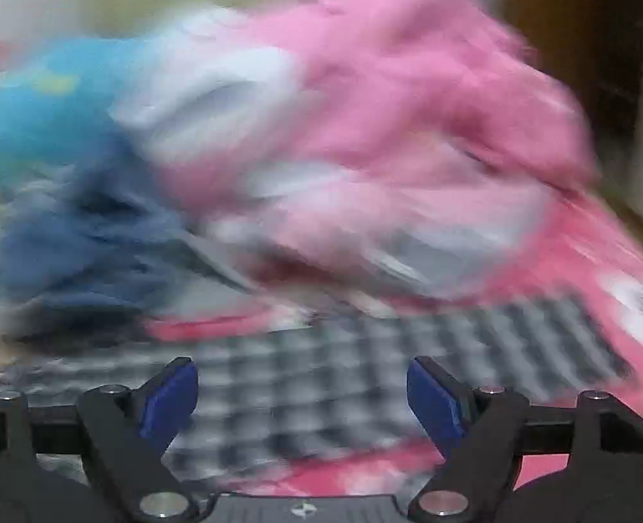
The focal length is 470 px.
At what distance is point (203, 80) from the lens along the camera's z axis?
2.440 ft

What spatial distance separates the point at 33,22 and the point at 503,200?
2.010m

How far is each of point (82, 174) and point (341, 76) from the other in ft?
1.631

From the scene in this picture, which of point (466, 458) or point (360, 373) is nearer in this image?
point (466, 458)

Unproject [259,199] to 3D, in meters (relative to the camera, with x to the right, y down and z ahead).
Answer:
(-0.095, -0.095, 0.717)

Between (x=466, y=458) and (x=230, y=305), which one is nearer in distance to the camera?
(x=466, y=458)

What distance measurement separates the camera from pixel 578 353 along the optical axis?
23.72 inches

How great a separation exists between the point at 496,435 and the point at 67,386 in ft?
2.129

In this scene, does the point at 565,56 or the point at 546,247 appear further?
the point at 565,56

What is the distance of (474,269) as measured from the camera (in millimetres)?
768

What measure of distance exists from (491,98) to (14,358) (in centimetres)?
102.8

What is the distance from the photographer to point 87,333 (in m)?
0.658

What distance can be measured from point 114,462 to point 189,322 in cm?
66.8

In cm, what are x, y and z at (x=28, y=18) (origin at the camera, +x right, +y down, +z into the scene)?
(-126.9, -105.5, 157.0)

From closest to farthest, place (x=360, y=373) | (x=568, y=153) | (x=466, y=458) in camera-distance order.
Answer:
1. (x=466, y=458)
2. (x=360, y=373)
3. (x=568, y=153)

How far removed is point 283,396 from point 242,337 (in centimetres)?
13.1

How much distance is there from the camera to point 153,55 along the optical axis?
755 mm

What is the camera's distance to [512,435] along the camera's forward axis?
0.076 meters

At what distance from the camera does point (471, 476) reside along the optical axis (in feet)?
0.211

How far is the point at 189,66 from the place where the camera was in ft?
2.447

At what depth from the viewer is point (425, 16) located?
2.952 feet

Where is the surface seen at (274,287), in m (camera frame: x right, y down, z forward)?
(-0.076, 0.043, 0.771)

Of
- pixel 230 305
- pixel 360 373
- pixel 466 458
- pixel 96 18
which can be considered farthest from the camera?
pixel 96 18
